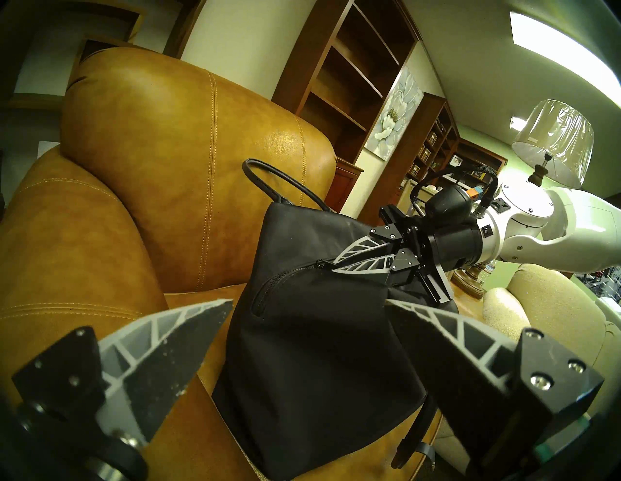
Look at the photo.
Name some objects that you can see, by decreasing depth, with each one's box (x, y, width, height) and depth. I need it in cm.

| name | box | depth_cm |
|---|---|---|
| wooden bookcase | [434, 139, 73, 49] | 388.2 |
| wooden bookcase | [358, 93, 101, 133] | 330.6 |
| white flower painting | [365, 67, 58, 94] | 267.1 |
| wooden bookcase | [272, 0, 148, 164] | 180.2 |
| brown leather armchair | [0, 48, 422, 433] | 41.4 |

